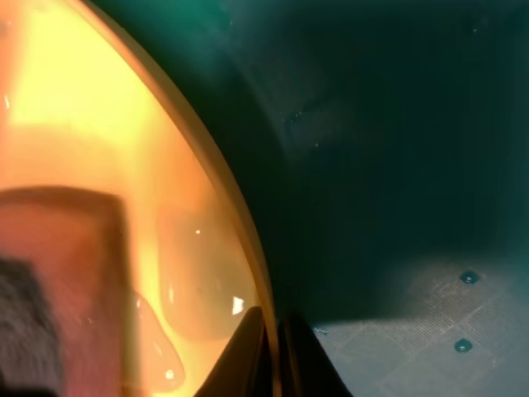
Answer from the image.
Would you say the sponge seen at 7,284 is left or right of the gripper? left
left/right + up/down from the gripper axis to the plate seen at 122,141 left by 3.3 centimetres, then up by 4.0 centimetres
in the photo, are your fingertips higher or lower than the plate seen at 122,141 lower
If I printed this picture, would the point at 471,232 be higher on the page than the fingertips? yes
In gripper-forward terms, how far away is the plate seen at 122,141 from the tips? 1.5 centimetres
